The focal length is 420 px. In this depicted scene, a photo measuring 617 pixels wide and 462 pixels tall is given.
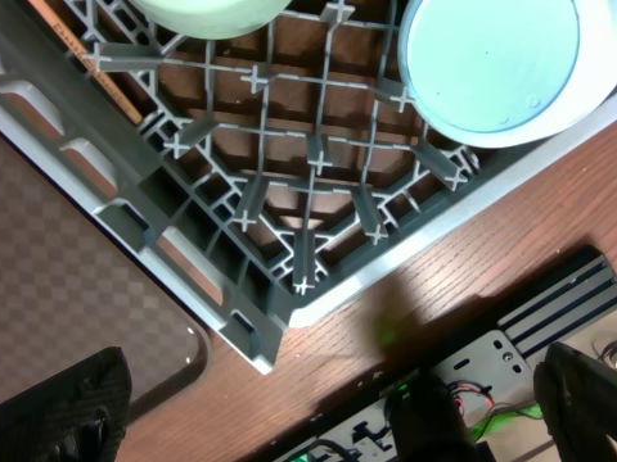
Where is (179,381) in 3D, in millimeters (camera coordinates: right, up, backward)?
(-119, -140, -391)

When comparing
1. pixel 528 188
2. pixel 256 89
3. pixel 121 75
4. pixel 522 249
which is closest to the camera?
pixel 256 89

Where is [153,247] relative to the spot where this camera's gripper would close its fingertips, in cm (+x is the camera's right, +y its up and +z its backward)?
(-9.0, 2.5, -14.2)

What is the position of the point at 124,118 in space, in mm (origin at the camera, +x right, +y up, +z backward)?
(-124, 76, -286)

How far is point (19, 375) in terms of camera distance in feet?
1.282

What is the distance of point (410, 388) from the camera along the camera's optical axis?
0.367m

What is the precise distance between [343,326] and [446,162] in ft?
0.573

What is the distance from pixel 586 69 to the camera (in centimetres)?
18.5

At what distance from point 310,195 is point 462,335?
0.625 feet

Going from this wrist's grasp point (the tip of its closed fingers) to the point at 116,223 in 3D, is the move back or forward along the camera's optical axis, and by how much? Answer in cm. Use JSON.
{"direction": "forward", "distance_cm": 13.7}

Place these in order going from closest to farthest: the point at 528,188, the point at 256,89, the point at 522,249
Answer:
1. the point at 256,89
2. the point at 528,188
3. the point at 522,249

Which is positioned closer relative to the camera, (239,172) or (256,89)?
(256,89)

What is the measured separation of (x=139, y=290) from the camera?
356 mm

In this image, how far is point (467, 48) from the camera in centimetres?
20.1

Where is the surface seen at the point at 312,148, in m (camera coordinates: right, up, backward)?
(0.003, 0.057, -0.285)

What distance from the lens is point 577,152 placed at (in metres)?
0.311

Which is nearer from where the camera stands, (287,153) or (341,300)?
(287,153)

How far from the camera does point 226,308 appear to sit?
262mm

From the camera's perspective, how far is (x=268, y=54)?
0.911 ft

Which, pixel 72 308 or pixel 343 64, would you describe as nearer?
pixel 343 64

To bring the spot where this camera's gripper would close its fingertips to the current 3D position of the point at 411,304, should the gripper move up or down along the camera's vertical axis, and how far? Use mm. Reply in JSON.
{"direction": "down", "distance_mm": 31}

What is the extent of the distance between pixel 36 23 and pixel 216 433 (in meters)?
0.379

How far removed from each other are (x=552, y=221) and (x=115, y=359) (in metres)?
0.345

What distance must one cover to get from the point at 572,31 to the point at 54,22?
0.280 m

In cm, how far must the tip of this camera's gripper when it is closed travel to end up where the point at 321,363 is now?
31.1

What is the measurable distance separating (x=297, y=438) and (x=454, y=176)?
0.987 ft

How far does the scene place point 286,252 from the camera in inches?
13.17
